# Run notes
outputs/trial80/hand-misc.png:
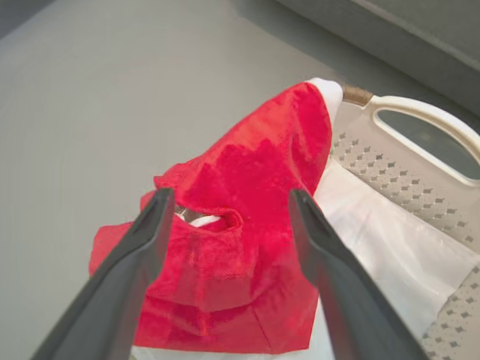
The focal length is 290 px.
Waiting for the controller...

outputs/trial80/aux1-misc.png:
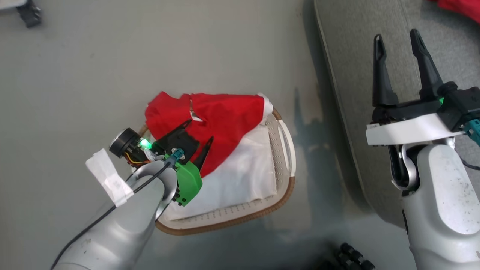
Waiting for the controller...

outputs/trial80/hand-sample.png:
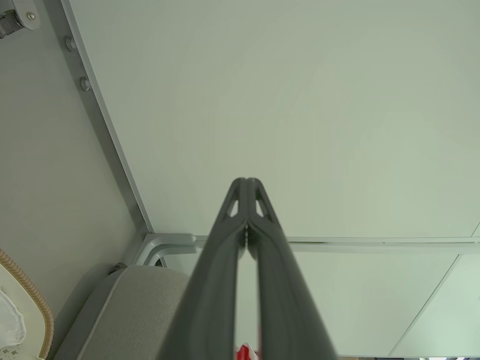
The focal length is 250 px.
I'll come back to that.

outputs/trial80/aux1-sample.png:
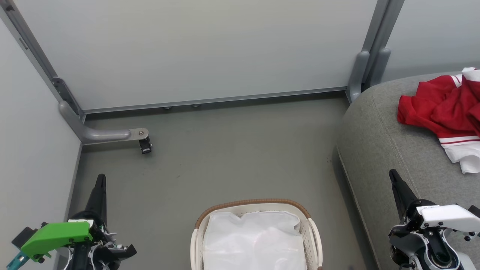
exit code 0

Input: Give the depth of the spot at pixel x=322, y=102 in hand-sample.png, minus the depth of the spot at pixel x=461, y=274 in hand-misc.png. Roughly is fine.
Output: 30 centimeters
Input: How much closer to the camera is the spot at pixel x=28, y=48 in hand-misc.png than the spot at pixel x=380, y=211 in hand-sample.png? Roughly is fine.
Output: 33 centimeters
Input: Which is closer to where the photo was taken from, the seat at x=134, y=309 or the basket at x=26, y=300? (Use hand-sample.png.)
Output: the basket
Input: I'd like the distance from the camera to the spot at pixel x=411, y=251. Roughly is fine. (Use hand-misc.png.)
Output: about 27 centimeters
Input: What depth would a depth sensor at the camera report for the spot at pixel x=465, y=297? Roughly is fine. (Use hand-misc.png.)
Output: about 24 centimeters
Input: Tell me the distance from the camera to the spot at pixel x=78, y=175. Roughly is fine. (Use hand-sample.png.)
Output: about 59 centimeters
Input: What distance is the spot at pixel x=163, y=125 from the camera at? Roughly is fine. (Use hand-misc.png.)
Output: about 36 centimeters
